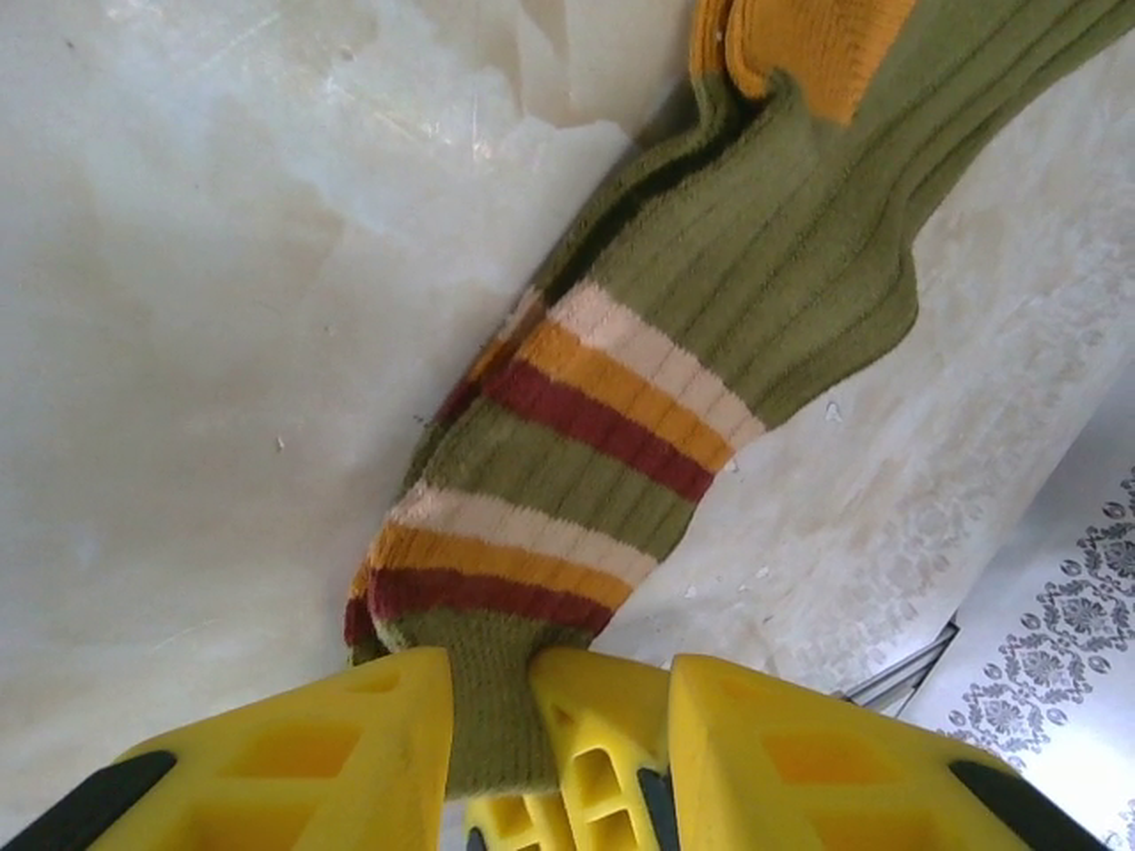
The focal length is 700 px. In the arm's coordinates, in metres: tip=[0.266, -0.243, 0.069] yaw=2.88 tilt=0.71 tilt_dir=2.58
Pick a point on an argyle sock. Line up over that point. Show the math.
Argyle sock: at (754, 284)
Where the gripper would land: (370, 475)
Offset right in the picture ≈ 0.089 m
Offset up in the picture ≈ 0.017 m
Picture right, in the arm's axes = (cos(yaw), sin(yaw)) = (cos(2.88), sin(2.88)) = (-0.966, 0.259)
Picture up, in the arm's axes = (-sin(yaw), cos(yaw)) = (-0.259, -0.966)
Move = offset right * picture right + offset up * picture up = 0.089 * (-0.966, 0.259) + 0.017 * (-0.259, -0.966) = (-0.090, 0.007) m
Target = tip + move = (0.266, -0.243) + (-0.090, 0.007) = (0.176, -0.236) m
Distance to move = sqrt((-0.090)^2 + 0.007^2) = 0.090 m
Lined up to begin with (within 0.02 m)? 0.090 >= 0.02, so no
